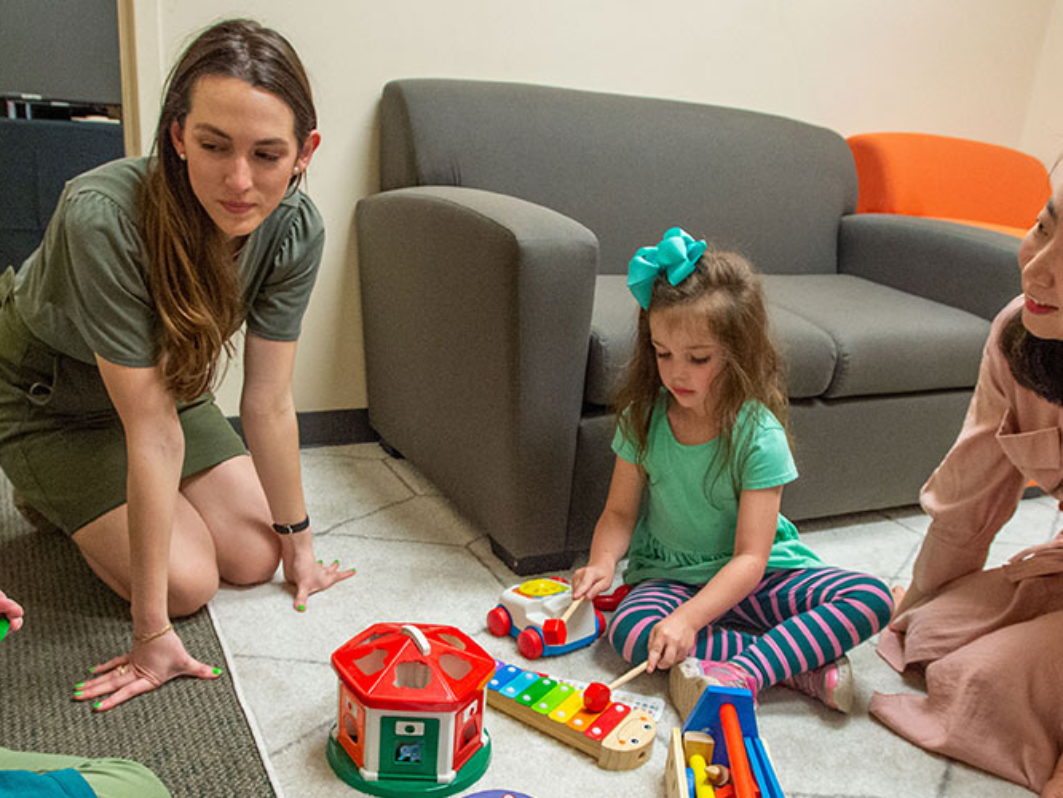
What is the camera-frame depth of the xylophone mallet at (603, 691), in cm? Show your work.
Edges: (587, 711), (645, 661)
Actual size across the line of sight ≈ 9.5 cm
Apparent size = √((645 − 587)² + (711 − 661)²) = 77 px
Focal length ≈ 960 px
Distance = focal length × actual size / apparent size = 960 × 9.5 / 77 = 118.4 cm
